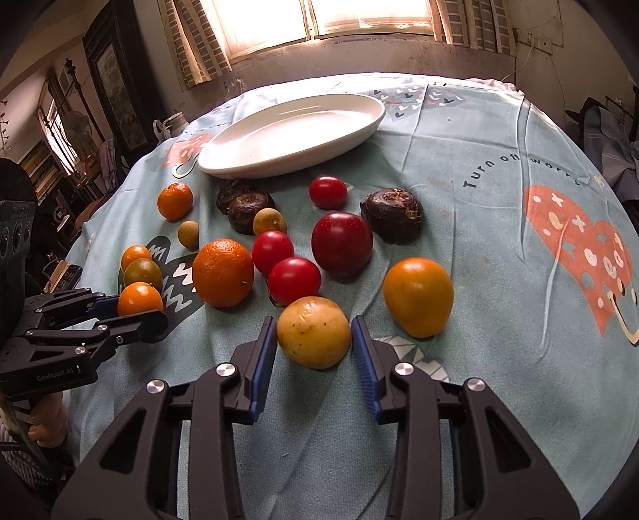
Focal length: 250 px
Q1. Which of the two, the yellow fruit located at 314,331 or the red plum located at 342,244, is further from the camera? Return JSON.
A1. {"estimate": "red plum"}

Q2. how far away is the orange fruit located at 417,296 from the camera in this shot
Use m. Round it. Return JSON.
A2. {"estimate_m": 0.11}

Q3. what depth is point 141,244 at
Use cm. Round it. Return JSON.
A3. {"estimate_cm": 25}

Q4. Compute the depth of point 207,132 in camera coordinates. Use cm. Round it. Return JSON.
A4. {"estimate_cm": 44}

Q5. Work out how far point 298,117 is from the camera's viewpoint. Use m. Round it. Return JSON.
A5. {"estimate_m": 0.36}

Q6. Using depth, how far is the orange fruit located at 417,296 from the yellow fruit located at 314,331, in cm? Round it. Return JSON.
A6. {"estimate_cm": 5}

